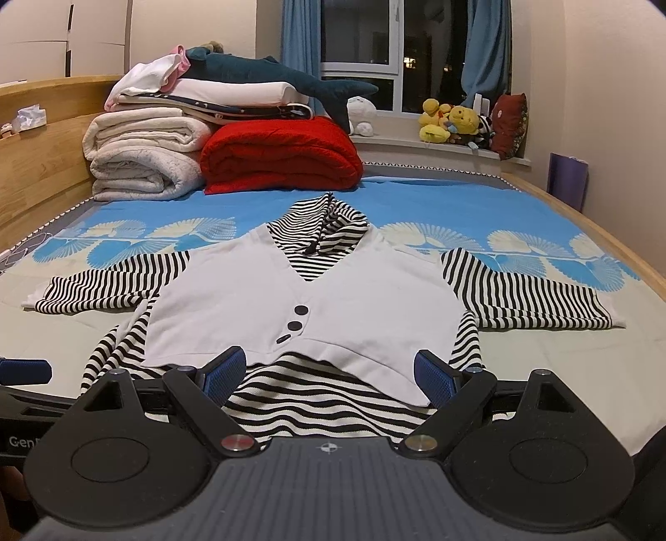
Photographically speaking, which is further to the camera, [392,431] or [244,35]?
[244,35]

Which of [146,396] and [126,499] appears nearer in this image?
[126,499]

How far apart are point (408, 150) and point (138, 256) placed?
1.306m

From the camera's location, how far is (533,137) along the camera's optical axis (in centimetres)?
125.8

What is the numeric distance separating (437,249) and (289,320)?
1.295 ft

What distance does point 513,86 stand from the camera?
1334mm

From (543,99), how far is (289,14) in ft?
5.413

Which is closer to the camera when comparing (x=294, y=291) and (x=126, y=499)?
(x=126, y=499)

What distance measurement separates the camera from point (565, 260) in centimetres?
63.2

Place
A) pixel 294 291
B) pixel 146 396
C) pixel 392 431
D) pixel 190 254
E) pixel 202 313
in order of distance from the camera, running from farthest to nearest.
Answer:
pixel 190 254 → pixel 294 291 → pixel 202 313 → pixel 392 431 → pixel 146 396

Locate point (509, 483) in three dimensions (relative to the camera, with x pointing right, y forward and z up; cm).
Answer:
(3.2, 4.1, -3.7)

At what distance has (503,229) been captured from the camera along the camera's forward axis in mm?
786

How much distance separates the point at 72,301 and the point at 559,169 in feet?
5.952

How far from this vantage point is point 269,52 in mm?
1417

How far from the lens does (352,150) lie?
3.397ft

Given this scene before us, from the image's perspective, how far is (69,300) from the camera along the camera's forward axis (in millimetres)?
451

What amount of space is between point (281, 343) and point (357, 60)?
90.77 inches

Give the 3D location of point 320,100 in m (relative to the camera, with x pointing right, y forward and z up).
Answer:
(-0.038, 1.080, 0.703)

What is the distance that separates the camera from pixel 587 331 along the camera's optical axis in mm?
400

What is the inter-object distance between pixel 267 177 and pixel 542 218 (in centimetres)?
97.4

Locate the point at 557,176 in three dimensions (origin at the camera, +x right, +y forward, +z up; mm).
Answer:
(1085, 1149, 495)

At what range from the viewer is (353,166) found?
3.343 ft

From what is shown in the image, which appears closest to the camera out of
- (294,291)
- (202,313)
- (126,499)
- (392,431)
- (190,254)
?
(126,499)
